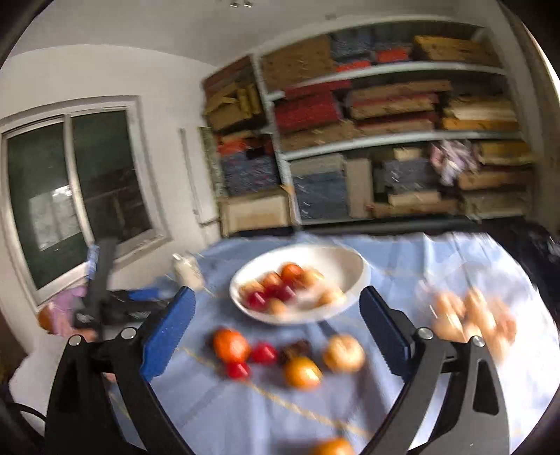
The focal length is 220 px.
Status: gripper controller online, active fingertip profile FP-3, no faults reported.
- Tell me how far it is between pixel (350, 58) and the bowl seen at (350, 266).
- 136.4 centimeters
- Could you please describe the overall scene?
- Two dark gripper fingers reach in from the bottom of the view towards a table with a bluish covering, where round, fruit-like items lie around a bowl. Behind the table are shelves stacked with folded or boxed items, and there is a window in the wall to the left.
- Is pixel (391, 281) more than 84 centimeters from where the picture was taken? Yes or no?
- no
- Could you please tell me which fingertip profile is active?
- Fingertip profile FP-3.
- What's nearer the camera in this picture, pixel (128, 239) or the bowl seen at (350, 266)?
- the bowl seen at (350, 266)
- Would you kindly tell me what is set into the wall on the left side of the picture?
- It is a window with a white frame and dark panes.
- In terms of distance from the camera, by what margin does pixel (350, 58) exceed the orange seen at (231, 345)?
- 74.0 centimeters
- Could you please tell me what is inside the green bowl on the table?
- The bowl is actually white, and it holds several round, fruit-like items in red and orange tones.
